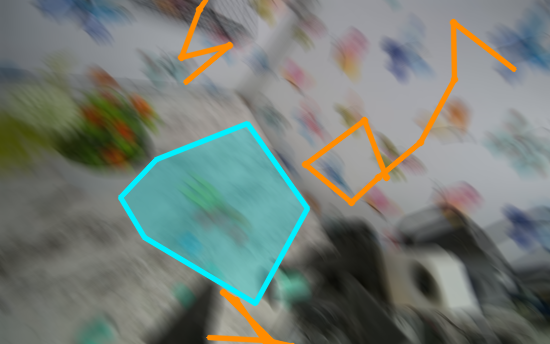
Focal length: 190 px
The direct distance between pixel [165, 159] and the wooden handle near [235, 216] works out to 224 mm.
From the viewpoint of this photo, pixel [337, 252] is 173 mm away.
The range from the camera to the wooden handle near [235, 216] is 519 mm.
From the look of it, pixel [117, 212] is 374 mm from the camera.
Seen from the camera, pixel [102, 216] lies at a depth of 357 mm.
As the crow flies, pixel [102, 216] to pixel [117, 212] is 21 mm.
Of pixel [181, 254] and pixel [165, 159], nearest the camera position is pixel [181, 254].
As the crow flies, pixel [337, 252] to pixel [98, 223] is 418 mm.
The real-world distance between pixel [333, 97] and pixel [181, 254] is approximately 665 mm.
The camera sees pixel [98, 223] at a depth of 349 mm.
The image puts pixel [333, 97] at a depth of 713 mm.
